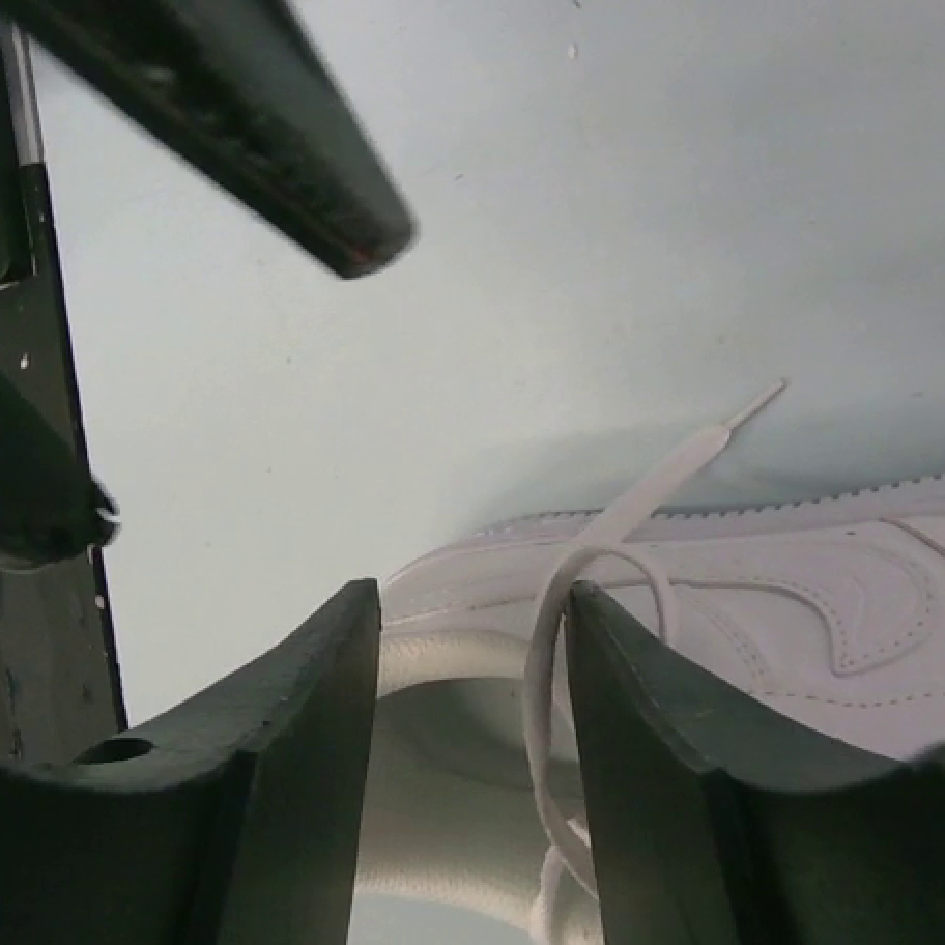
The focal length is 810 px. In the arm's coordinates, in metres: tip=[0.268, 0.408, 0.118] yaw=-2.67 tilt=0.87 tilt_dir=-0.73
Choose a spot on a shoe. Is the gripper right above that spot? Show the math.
Shoe: at (912, 616)
Where the gripper would land: (520, 570)
Offset right in the picture ≈ 0.076 m
Offset up in the picture ≈ -0.004 m
Picture right, in the arm's axes = (cos(yaw), sin(yaw)) = (cos(-2.67), sin(-2.67)) = (-0.891, -0.454)
Picture up, in the arm's axes = (-sin(yaw), cos(yaw)) = (0.454, -0.891)
Move = offset right × picture right + offset up × picture up = 0.076 × (-0.891, -0.454) + (-0.004) × (0.454, -0.891) = (-0.070, -0.031) m
New position = tip + move = (0.268, 0.408) + (-0.070, -0.031) = (0.198, 0.377) m
Distance to move = √((-0.070)² + (-0.031)²) = 0.077 m
Lined up (within 0.02 m)? 0.077 ≥ 0.02, so no
